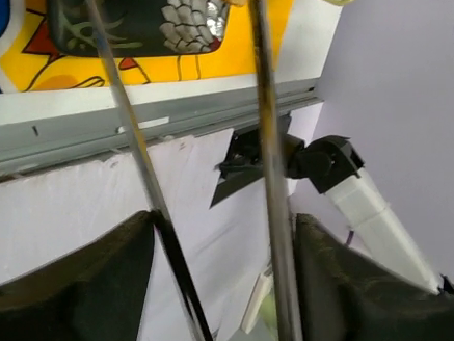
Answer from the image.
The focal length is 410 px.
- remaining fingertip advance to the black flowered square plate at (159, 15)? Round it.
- roughly 21 cm
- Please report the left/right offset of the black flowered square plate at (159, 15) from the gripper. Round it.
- left 6 cm
